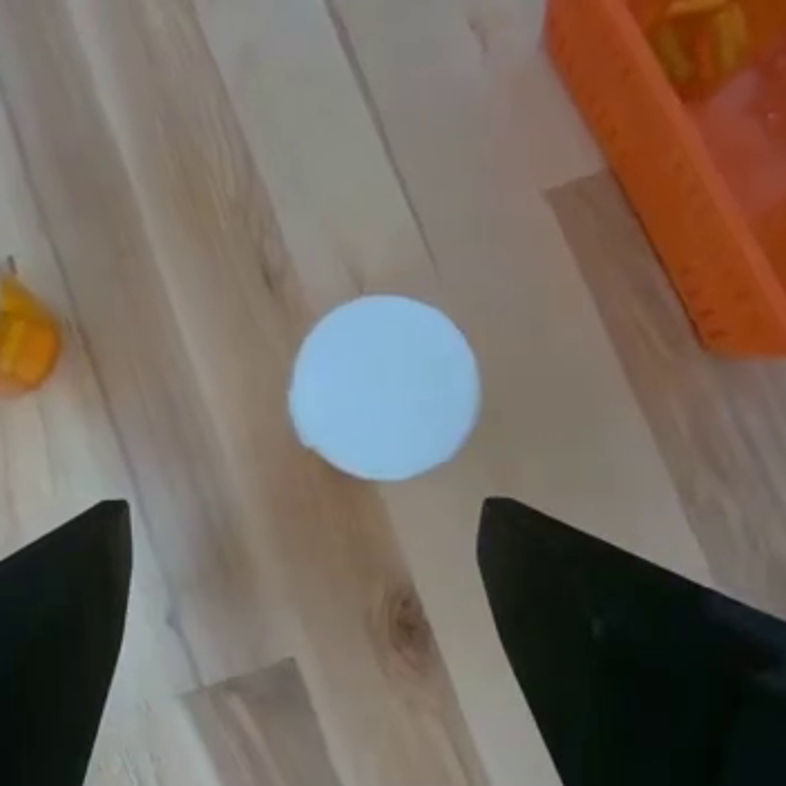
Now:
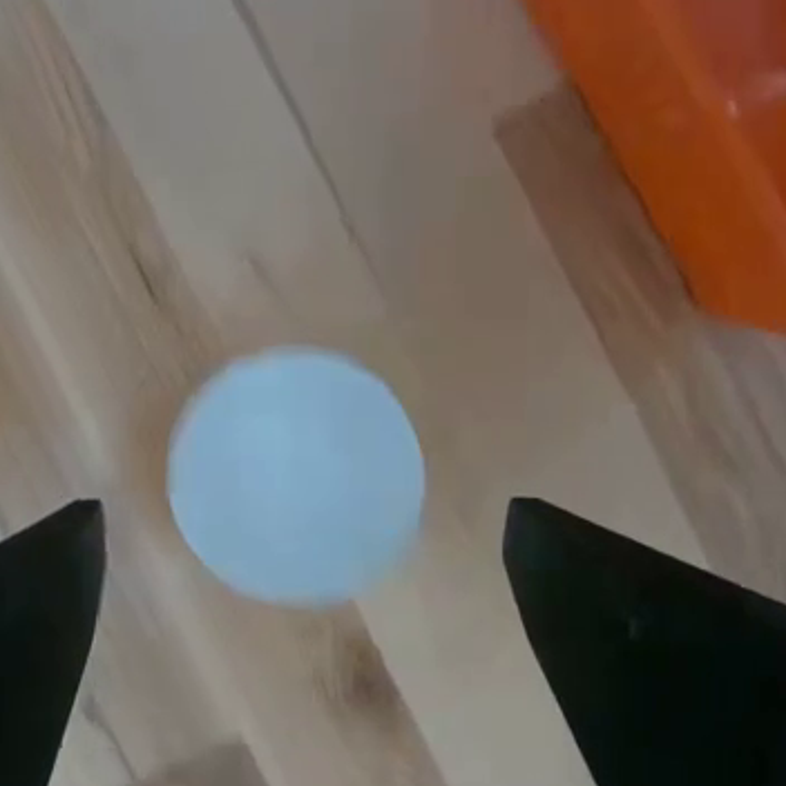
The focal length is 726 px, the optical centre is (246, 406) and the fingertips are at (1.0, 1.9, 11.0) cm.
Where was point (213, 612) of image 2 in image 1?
[285, 548]
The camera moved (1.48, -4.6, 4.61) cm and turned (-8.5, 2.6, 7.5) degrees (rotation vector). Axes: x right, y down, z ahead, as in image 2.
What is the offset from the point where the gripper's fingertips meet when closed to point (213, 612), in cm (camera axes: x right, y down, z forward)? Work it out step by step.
In image 1: (285, 548)
Lens distortion: small
Corrected for the turn = (285, 548) rotated by (8.5, -2.6, -7.5) degrees = (263, 435)
Shift in y = 435 - 612 = -177 px
Pixels from centre = 435 - 406 = 29 px
Depth = (focal length × move down - pixels from centre × move ahead) / shift = (726 × (-4.6) - 29 × 4.61) / (-177) = (-3339.6 - 133.69) / (-177) = -3473.29 / (-177) = 19.6 cm
Right of the camera = (x - centre x) × depth / focal length = (213 - 246) × 19.6 / 726 = -0.9 cm
Down from the camera = (y - centre y) × depth / focal length = (612 - 406) × 19.6 / 726 = 5.6 cm
Offset = (right, down, depth) - fingertips = (-0.9, 5.6, 19.6) - (1.0, 1.9, 11.0) = (-1.9, 3.7, 8.6) cm
Would the fingertips close on that exact spot? no
